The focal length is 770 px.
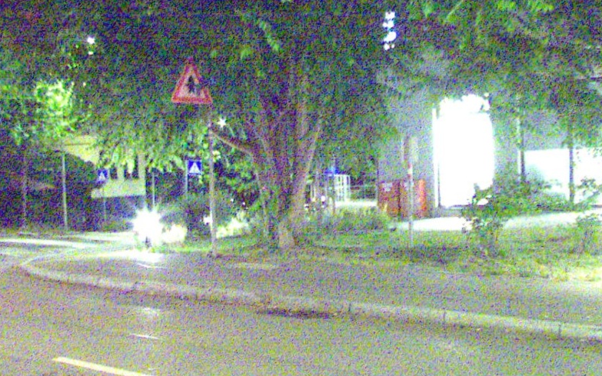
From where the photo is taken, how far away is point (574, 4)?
12.1 metres

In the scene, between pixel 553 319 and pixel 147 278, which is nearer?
pixel 553 319

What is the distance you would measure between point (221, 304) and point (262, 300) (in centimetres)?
51

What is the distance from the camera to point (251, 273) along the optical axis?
10.6 metres

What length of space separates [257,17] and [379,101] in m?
2.38

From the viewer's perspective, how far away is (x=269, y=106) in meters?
13.0

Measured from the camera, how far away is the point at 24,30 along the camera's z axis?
11.4 m

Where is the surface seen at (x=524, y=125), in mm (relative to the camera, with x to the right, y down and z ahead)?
(3808, -1037, 13628)

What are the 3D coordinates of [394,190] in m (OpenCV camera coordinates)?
(2.99, 0.07, 25.25)

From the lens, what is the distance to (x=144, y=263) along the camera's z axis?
12.2 m

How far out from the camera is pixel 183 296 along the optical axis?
31.8 feet

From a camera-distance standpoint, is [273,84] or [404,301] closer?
[404,301]

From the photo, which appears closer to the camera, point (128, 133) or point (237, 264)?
point (237, 264)

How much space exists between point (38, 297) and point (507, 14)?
6.63 metres

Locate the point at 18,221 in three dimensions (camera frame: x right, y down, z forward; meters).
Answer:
(-14.04, 1.63, 36.89)

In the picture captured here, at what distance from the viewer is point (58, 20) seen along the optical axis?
38.4ft

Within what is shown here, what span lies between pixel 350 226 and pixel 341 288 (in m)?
10.9

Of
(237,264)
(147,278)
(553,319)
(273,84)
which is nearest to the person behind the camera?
(553,319)

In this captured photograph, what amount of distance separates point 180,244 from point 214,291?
20.6 feet

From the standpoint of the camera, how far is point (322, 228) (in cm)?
1733

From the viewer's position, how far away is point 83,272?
11596 millimetres

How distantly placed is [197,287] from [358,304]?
240 cm

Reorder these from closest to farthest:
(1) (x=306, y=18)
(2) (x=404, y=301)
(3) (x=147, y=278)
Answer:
1. (2) (x=404, y=301)
2. (1) (x=306, y=18)
3. (3) (x=147, y=278)
